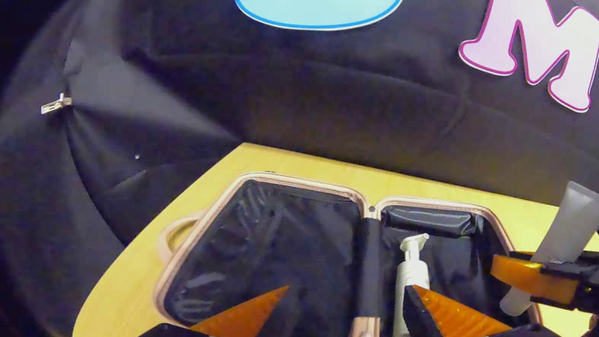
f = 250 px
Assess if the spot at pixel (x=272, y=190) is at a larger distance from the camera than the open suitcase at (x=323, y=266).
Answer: Yes
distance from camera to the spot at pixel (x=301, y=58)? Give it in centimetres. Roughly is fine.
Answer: 40 centimetres
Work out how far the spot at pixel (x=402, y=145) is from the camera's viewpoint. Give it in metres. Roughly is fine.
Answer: 0.48 metres
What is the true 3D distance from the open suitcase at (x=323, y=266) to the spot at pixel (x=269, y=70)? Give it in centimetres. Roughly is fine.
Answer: 40 centimetres
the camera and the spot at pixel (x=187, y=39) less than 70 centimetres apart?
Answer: Yes
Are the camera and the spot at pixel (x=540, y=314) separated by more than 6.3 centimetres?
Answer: Yes
